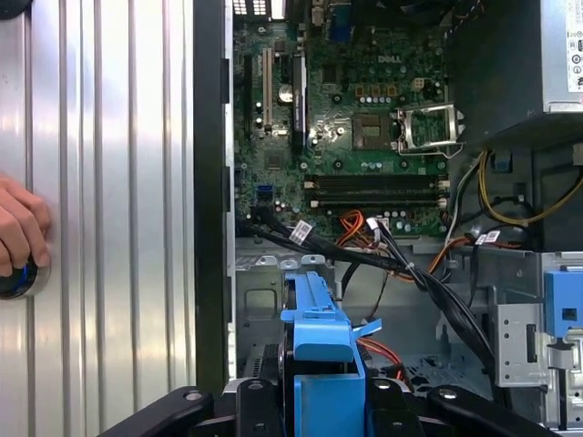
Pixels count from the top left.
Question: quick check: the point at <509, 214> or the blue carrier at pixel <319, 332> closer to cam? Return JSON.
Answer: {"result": "blue carrier at pixel <319, 332>"}

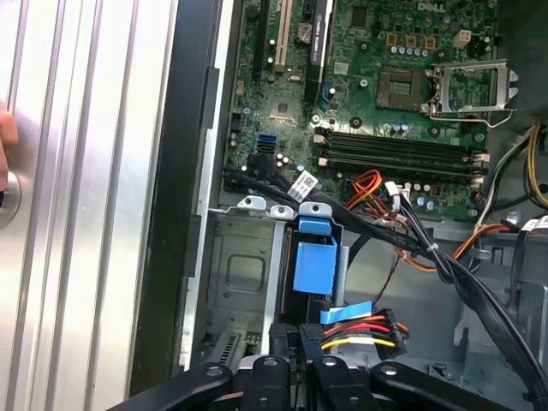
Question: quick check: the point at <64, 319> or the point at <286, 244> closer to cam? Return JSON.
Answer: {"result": "point at <286, 244>"}

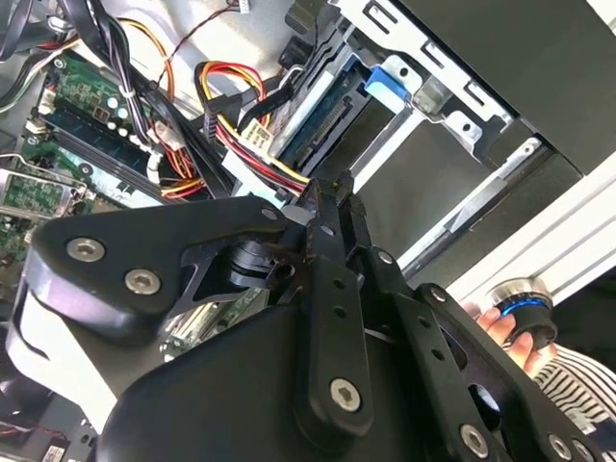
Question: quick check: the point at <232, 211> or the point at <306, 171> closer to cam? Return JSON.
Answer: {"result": "point at <232, 211>"}

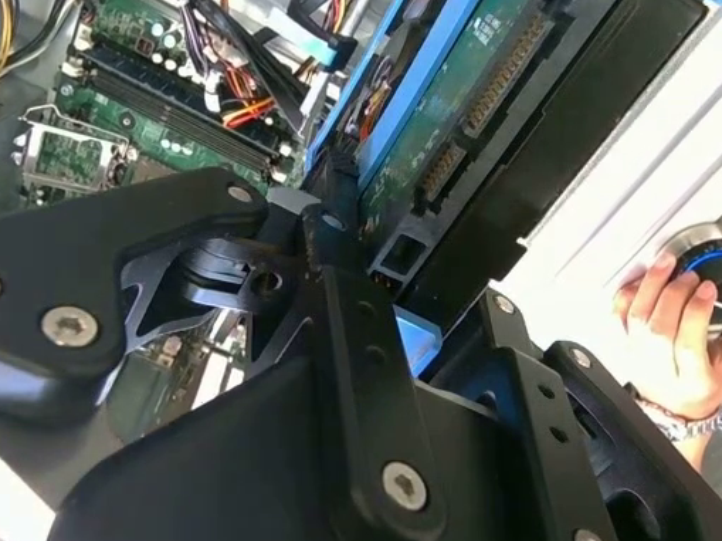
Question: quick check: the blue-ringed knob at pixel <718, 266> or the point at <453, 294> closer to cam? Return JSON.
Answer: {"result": "point at <453, 294>"}

